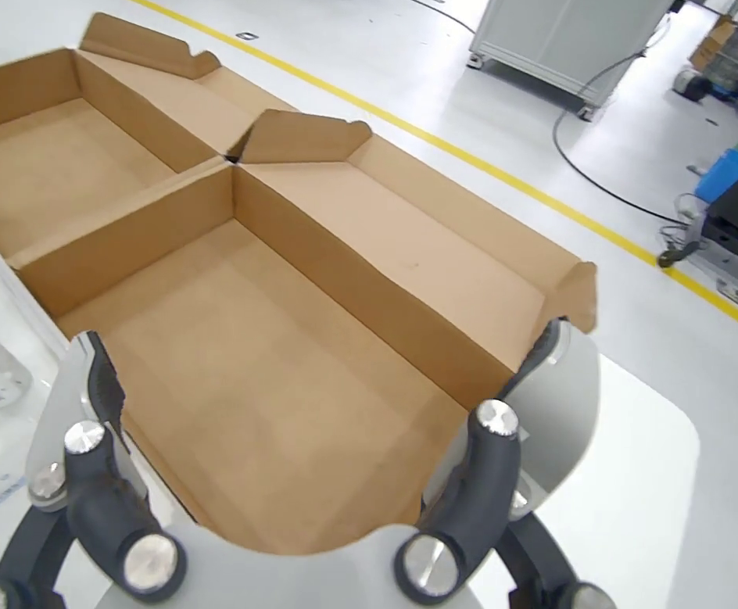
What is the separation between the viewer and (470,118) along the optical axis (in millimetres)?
2101

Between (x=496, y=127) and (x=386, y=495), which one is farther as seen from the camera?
(x=496, y=127)

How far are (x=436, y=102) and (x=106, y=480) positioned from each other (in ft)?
7.956

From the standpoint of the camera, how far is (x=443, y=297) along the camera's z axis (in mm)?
336

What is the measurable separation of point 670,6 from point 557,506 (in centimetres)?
259.9

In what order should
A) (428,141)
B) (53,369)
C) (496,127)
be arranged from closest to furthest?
(53,369) → (428,141) → (496,127)

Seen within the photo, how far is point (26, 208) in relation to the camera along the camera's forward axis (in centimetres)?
34.0

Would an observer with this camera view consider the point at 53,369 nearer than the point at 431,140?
Yes

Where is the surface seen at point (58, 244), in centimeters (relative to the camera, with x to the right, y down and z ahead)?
(-24.3, -4.8, 25.5)

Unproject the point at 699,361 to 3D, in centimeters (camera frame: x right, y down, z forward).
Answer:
(110.2, 19.1, 134.7)

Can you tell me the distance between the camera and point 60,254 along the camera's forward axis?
0.844ft

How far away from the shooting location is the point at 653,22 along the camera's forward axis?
192.2 cm

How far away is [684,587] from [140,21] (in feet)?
11.265

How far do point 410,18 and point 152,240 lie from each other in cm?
367.5

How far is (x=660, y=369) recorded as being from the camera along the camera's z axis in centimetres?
128.1

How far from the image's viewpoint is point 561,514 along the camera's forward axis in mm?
308

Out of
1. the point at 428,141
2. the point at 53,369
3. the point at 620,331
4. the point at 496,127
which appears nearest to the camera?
the point at 53,369

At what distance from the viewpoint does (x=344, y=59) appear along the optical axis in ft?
7.513

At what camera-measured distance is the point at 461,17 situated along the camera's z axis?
3462 mm

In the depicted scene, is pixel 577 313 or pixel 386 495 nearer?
pixel 386 495

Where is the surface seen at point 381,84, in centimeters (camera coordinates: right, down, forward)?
(6.3, -125.7, 215.2)

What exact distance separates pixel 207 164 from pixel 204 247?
0.272 ft

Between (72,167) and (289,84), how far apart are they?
182.0 centimetres
